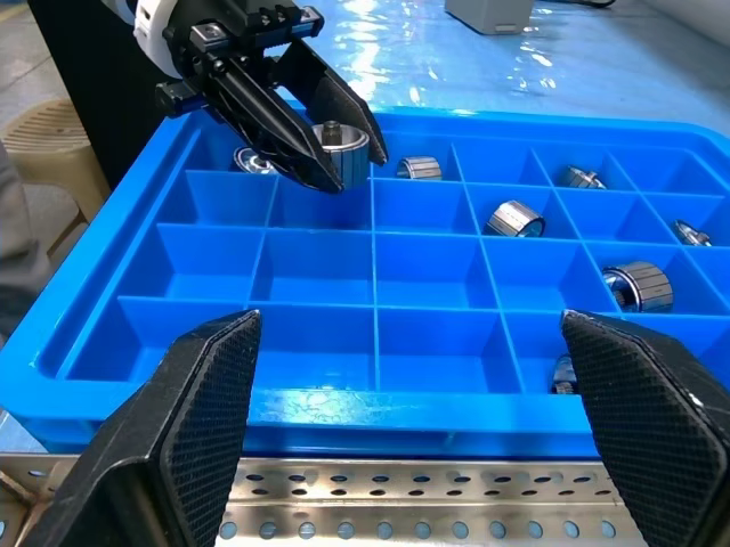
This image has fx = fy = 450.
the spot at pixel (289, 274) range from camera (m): 0.237
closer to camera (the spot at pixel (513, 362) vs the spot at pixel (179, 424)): spot at pixel (179, 424)
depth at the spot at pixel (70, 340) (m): 0.163
